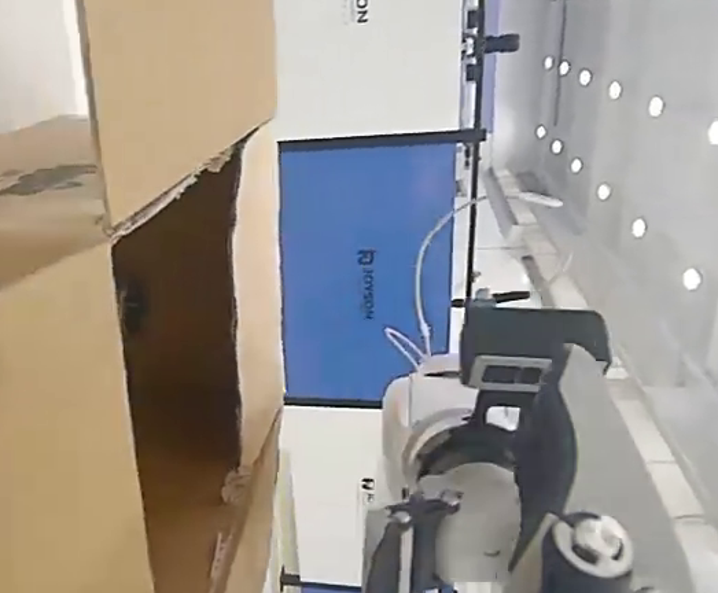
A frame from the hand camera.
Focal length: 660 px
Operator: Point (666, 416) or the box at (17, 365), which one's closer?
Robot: the box at (17, 365)
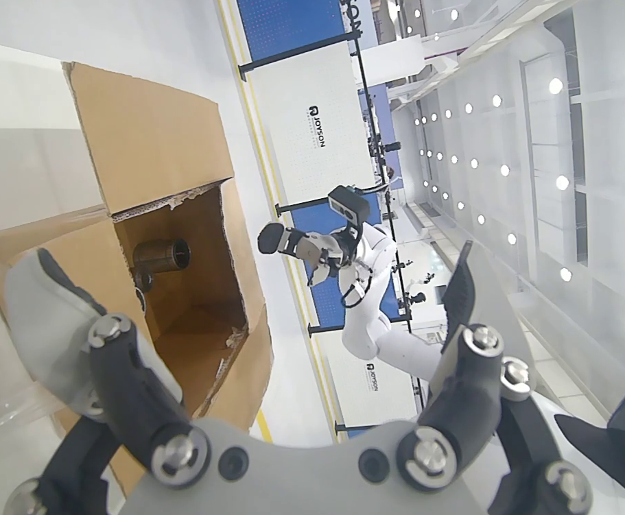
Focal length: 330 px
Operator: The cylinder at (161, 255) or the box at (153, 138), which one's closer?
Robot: the box
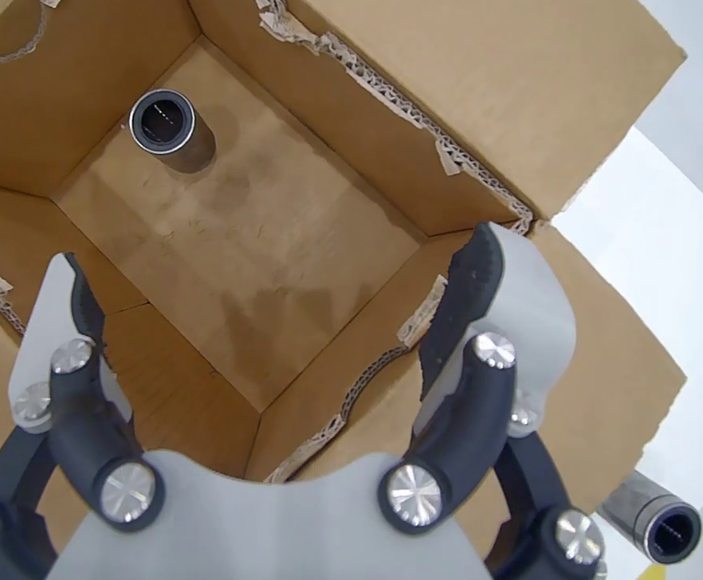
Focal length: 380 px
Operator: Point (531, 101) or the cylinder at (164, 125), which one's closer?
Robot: point (531, 101)
